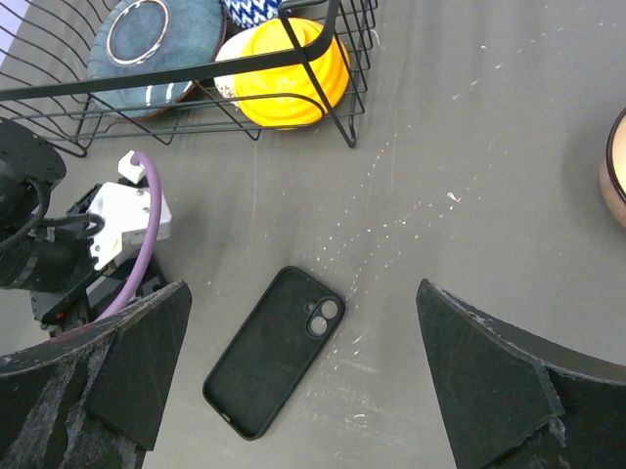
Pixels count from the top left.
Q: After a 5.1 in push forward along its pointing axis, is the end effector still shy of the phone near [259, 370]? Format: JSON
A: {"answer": false}
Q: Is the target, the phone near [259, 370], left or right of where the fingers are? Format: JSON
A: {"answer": "left"}
